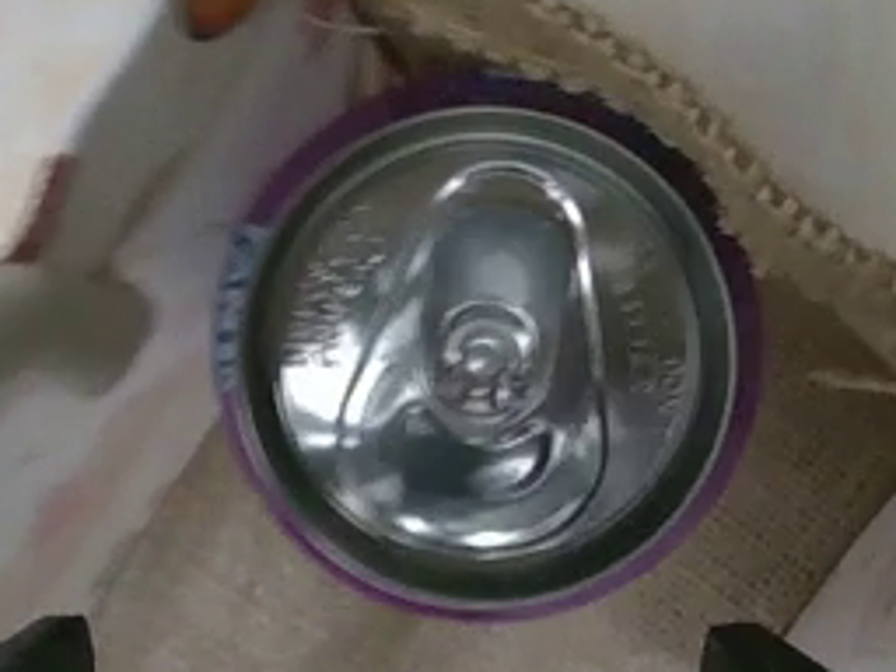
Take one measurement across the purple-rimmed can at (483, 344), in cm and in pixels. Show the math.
Real span ≈ 5.9 cm
Edges: (365, 107), (606, 589)
Span in pixels = √((606 - 365)² + (589 - 107)²) = 539 px
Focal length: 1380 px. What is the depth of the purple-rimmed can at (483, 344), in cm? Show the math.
Depth = focal length · real span / span in pixels = 1380 · 5.9 / 539 = 15.1 cm
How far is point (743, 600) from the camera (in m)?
0.261
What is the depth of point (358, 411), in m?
0.151
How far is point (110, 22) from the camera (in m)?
0.257
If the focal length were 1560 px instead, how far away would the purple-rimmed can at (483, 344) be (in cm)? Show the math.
Depth = focal length · real span / span in pixels = 1560 · 5.9 / 539 = 17.1 cm
